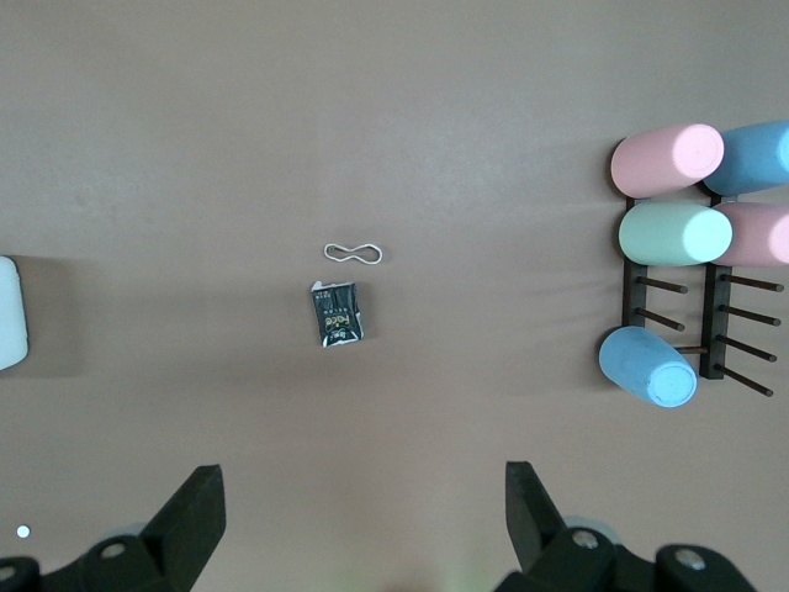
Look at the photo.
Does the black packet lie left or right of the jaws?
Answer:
Left!
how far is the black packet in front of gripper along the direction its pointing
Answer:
Close to 426 millimeters.
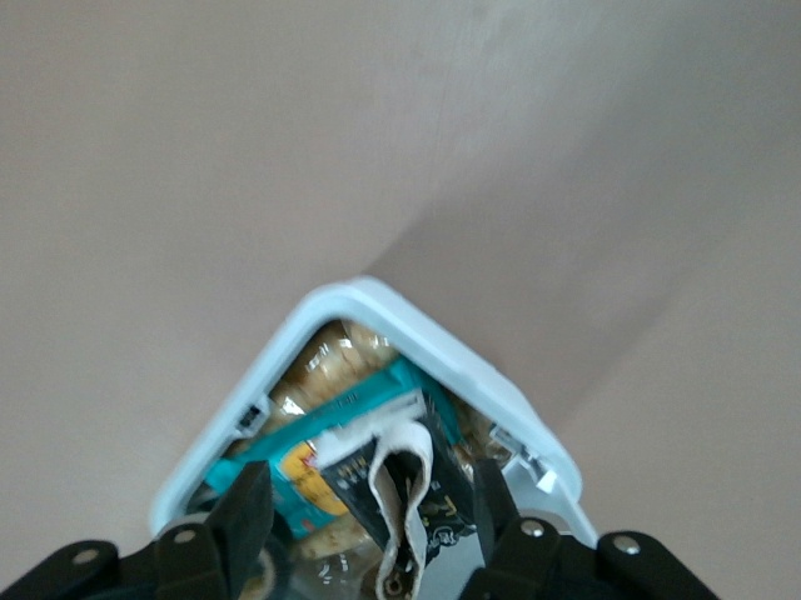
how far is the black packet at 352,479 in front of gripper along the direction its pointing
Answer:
Close to 31 millimeters.
